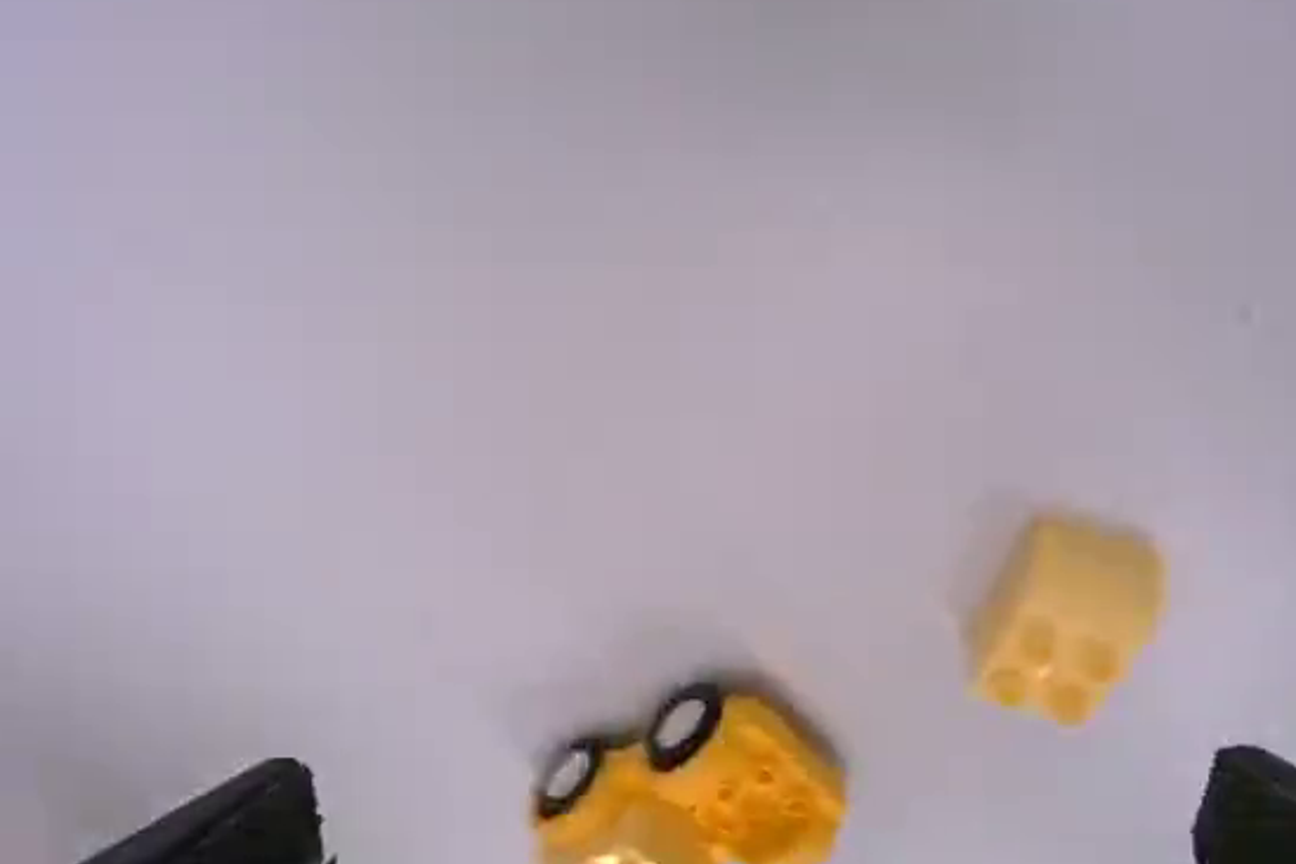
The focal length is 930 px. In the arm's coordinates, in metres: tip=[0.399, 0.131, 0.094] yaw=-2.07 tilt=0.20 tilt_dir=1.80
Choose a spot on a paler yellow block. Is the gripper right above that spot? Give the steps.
Paler yellow block: pixel (1072, 607)
Spot straight below the gripper: (852, 296)
Offset right in the picture ≈ 0.058 m
Offset up in the picture ≈ -0.070 m
Picture right, in the arm's axes = (cos(yaw), sin(yaw)) = (cos(-2.07), sin(-2.07)) = (-0.479, -0.878)
Picture up, in the arm's axes = (-sin(yaw), cos(yaw)) = (0.878, -0.479)
Move = offset right × picture right + offset up × picture up = 0.058 × (-0.479, -0.878) + (-0.070) × (0.878, -0.479) = (-0.089, -0.017) m
New position = tip + move = (0.399, 0.131) + (-0.089, -0.017) = (0.310, 0.114) m
Distance to move = √((-0.089)² + (-0.017)²) = 0.091 m
Lined up (within 0.02 m)? 0.091 ≥ 0.02, so no
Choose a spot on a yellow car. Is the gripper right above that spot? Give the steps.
Yellow car: pixel (643, 820)
Spot straight below the gripper: (852, 296)
Offset right in the picture ≈ -0.053 m
Offset up in the picture ≈ -0.156 m
Picture right, in the arm's axes = (cos(yaw), sin(yaw)) = (cos(-2.07), sin(-2.07)) = (-0.479, -0.878)
Picture up, in the arm's axes = (-sin(yaw), cos(yaw)) = (0.878, -0.479)
Move = offset right × picture right + offset up × picture up = -0.053 × (-0.479, -0.878) + (-0.156) × (0.878, -0.479) = (-0.112, 0.121) m
New position = tip + move = (0.399, 0.131) + (-0.112, 0.121) = (0.287, 0.252) m
Distance to move = √((-0.112)² + 0.121²) = 0.165 m
Lined up (within 0.02 m)? 0.165 ≥ 0.02, so no
